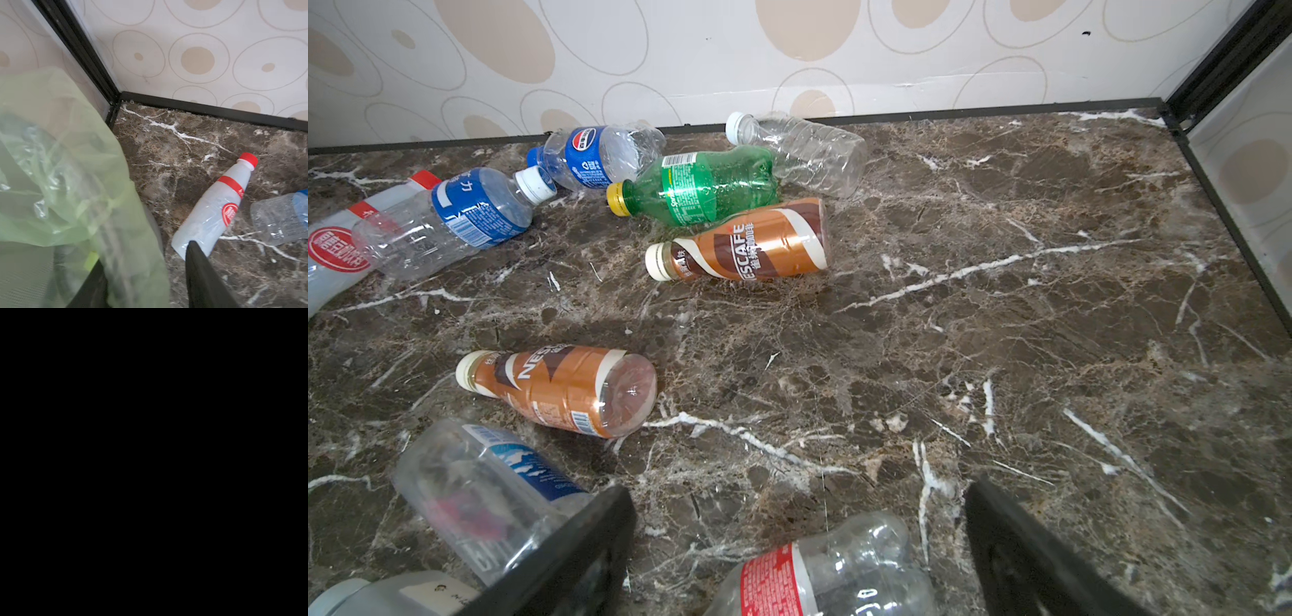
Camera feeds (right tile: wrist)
The gap between the jaw tips and the yellow cap at (618, 199) is about 12.6 inches.
The gap between the jaw tips and the red label at (771, 589) is about 5.1 inches.
